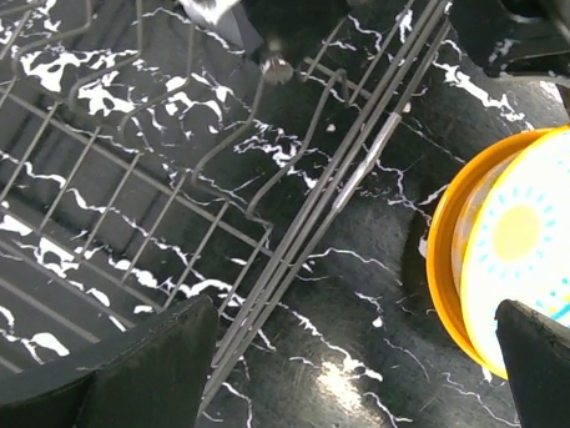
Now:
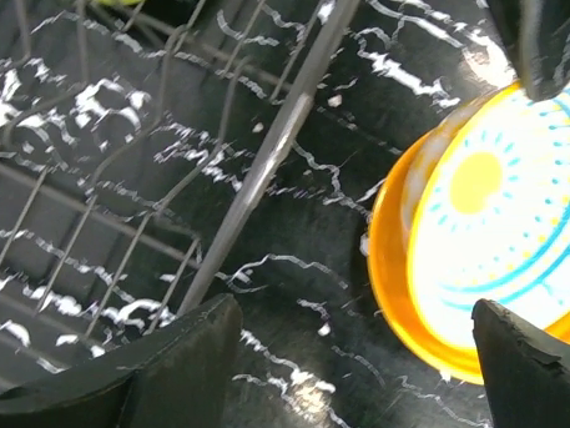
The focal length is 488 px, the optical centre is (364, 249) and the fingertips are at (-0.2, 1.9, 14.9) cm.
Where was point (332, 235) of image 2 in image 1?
[392, 234]
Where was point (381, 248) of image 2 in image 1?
[438, 252]
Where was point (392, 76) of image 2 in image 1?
[462, 87]
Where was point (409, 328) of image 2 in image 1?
[458, 329]
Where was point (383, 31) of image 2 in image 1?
[456, 45]
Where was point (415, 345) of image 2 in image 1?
[462, 344]
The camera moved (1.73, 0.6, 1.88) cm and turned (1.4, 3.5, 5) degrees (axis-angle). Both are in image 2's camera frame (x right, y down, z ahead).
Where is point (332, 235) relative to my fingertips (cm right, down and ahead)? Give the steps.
In image 1: (392, 234)
Lens distortion: small
With the camera's turn undone = (392, 234) rotated by (-1.4, -3.5, -5) degrees = (361, 245)
Shift in x = 361 - 332 = 29 px
Pixels from centre = 361 - 364 = -3 px
Depth = (focal length * move right - pixels from centre * move ahead) / shift = (488 * 1.73 - (-3) * 1.88) / 29 = (844.24 - (-5.64)) / 29 = 849.88 / 29 = 29.3 cm
Right of the camera = (x - centre x) * depth / focal length = (332 - 364) * 29.3 / 488 = -1.9 cm
Down from the camera = (y - centre y) * depth / focal length = (235 - 249) * 29.3 / 488 = -0.8 cm
From the fingertips = (right, down, depth) - fingertips = (-1.9, -0.8, 29.3) - (-0.2, 1.9, 14.9) = (-1.7, -2.7, 14.4) cm
Would the fingertips close on that exact spot? no
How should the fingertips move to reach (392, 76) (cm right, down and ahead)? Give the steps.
In image 1: (462, 87)
Lens distortion: small
With the camera's turn undone = (462, 87) rotated by (-1.4, -3.5, -5) degrees = (417, 95)
Shift in x = 417 - 392 = 25 px
Pixels from centre = 417 - 364 = 53 px
Depth = (focal length * move right - pixels from centre * move ahead) / shift = (488 * 1.73 - 53 * 1.88) / 25 = (844.24 - 99.64) / 25 = 744.6 / 25 = 29.8 cm
Right of the camera = (x - centre x) * depth / focal length = (392 - 364) * 29.8 / 488 = 1.7 cm
Down from the camera = (y - centre y) * depth / focal length = (76 - 249) * 29.8 / 488 = -10.6 cm
From the fingertips = (right, down, depth) - fingertips = (1.7, -10.6, 29.8) - (-0.2, 1.9, 14.9) = (1.9, -12.5, 14.9) cm
Would the fingertips close on that exact spot? no
